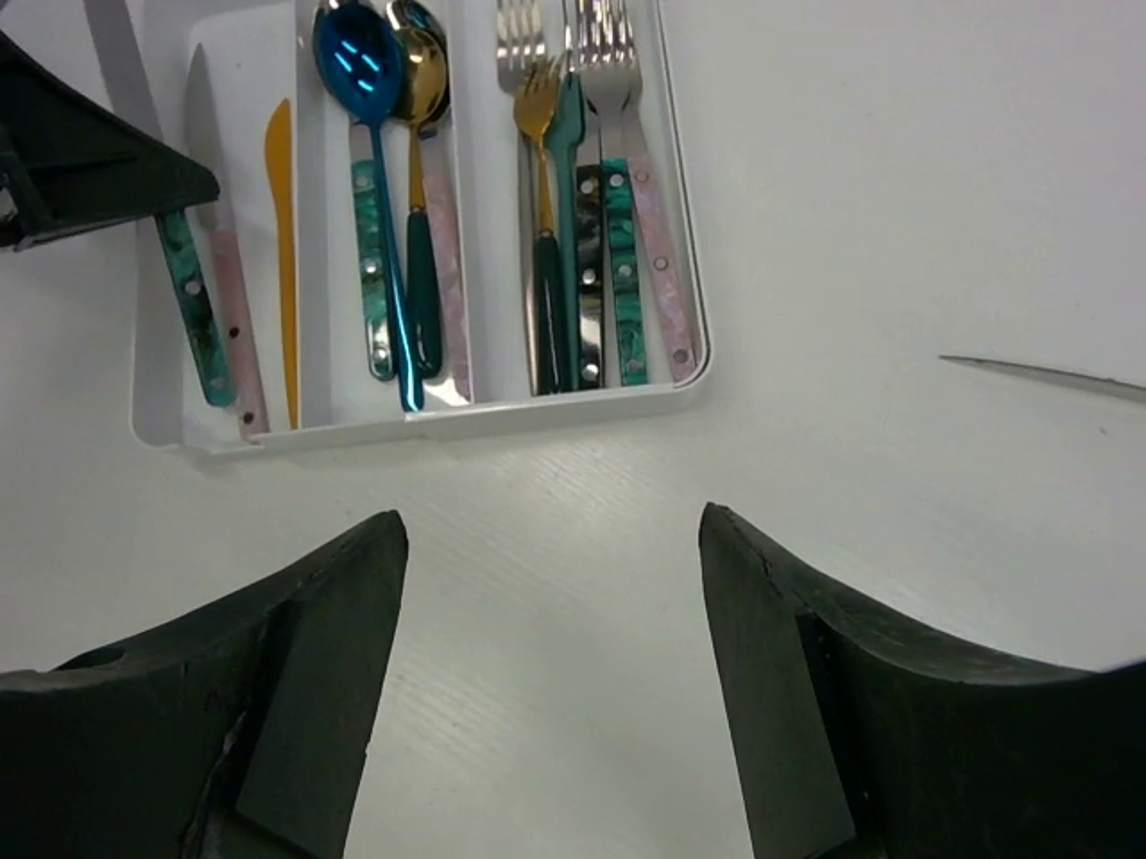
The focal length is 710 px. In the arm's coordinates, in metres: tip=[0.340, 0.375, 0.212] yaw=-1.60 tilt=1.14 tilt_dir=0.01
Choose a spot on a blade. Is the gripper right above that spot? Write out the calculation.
Blade: pixel (1116, 389)
Where the gripper would land: (604, 580)
Gap right in the picture ≈ 0.234 m
Gap up in the picture ≈ 0.079 m
Picture right, in the arm's axes = (cos(yaw), sin(yaw)) = (cos(-1.60), sin(-1.60)) = (-0.029, -1.000)
Picture up, in the arm's axes = (-sin(yaw), cos(yaw)) = (1.000, -0.029)
Move = gap right × picture right + gap up × picture up = 0.234 × (-0.029, -1.000) + 0.079 × (1.000, -0.029) = (0.072, -0.236) m
New position = tip + move = (0.340, 0.375) + (0.072, -0.236) = (0.412, 0.139) m
Length of the move = √(0.072² + (-0.236)²) = 0.247 m
Lined up (within 0.02 m)? 0.247 ≥ 0.02, so no
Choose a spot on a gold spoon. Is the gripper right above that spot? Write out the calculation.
Gold spoon: pixel (427, 70)
Where the gripper would land: (604, 580)
Gap right in the picture ≈ -0.081 m
Gap up in the picture ≈ 0.252 m
Picture right, in the arm's axes = (cos(yaw), sin(yaw)) = (cos(-1.60), sin(-1.60)) = (-0.029, -1.000)
Picture up, in the arm's axes = (-sin(yaw), cos(yaw)) = (1.000, -0.029)
Move = gap right × picture right + gap up × picture up = -0.081 × (-0.029, -1.000) + 0.252 × (1.000, -0.029) = (0.254, 0.074) m
New position = tip + move = (0.340, 0.375) + (0.254, 0.074) = (0.594, 0.449) m
Length of the move = √(0.254² + 0.074²) = 0.265 m
Lined up (within 0.02 m)? 0.265 ≥ 0.02, so no
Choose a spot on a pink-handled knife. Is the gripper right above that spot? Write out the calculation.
Pink-handled knife: pixel (205, 144)
Where the gripper would land: (604, 580)
Gap right in the picture ≈ -0.211 m
Gap up in the picture ≈ 0.235 m
Picture right, in the arm's axes = (cos(yaw), sin(yaw)) = (cos(-1.60), sin(-1.60)) = (-0.029, -1.000)
Picture up, in the arm's axes = (-sin(yaw), cos(yaw)) = (1.000, -0.029)
Move = gap right × picture right + gap up × picture up = -0.211 × (-0.029, -1.000) + 0.235 × (1.000, -0.029) = (0.241, 0.204) m
New position = tip + move = (0.340, 0.375) + (0.241, 0.204) = (0.581, 0.579) m
Length of the move = √(0.241² + 0.204²) = 0.316 m
Lined up (within 0.02 m)? 0.316 ≥ 0.02, so no
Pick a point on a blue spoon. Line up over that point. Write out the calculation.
Blue spoon: pixel (355, 45)
Where the gripper would land: (604, 580)
Gap right in the picture ≈ -0.114 m
Gap up in the picture ≈ 0.258 m
Picture right, in the arm's axes = (cos(yaw), sin(yaw)) = (cos(-1.60), sin(-1.60)) = (-0.029, -1.000)
Picture up, in the arm's axes = (-sin(yaw), cos(yaw)) = (1.000, -0.029)
Move = gap right × picture right + gap up × picture up = -0.114 × (-0.029, -1.000) + 0.258 × (1.000, -0.029) = (0.261, 0.107) m
New position = tip + move = (0.340, 0.375) + (0.261, 0.107) = (0.601, 0.482) m
Length of the move = √(0.261² + 0.107²) = 0.282 m
Already lined up (within 0.02 m)? 0.282 ≥ 0.02, so no
